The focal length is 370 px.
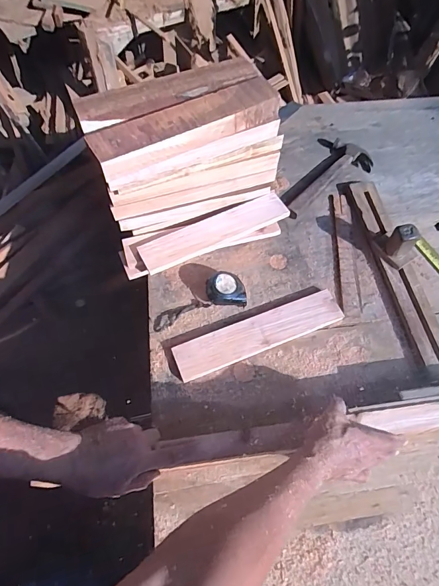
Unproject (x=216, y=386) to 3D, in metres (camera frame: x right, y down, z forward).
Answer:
(-0.005, 0.151, 0.601)

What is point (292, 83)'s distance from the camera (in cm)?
211.7

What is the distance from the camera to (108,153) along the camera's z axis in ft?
1.690

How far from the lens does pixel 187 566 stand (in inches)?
12.24

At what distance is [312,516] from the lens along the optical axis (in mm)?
513

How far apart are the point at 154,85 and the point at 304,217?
37.8 centimetres

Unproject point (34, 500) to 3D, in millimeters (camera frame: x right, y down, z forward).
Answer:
(-661, 738, 1347)

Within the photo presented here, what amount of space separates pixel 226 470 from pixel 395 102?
103.0 cm

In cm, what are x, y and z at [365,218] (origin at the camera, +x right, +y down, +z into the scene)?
(30.3, -15.5, 76.7)

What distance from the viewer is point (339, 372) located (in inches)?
24.23

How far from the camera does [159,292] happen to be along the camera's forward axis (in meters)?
0.691

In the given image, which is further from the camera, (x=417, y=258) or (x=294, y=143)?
(x=294, y=143)

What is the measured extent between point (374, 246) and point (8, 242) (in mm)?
1164

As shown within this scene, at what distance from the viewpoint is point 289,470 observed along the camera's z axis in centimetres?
42.5

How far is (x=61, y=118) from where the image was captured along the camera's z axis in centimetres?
187.1

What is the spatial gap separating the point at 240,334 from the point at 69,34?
1.580 m

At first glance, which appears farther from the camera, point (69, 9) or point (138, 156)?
point (69, 9)

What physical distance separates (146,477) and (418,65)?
2608mm

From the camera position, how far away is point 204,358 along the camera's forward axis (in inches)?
24.14

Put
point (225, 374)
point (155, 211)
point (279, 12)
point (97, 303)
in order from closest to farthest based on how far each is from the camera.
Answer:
1. point (225, 374)
2. point (155, 211)
3. point (97, 303)
4. point (279, 12)

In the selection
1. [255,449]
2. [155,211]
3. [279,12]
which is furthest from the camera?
[279,12]

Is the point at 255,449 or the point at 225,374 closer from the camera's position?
the point at 255,449

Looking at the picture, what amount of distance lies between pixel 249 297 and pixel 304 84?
1.949 meters
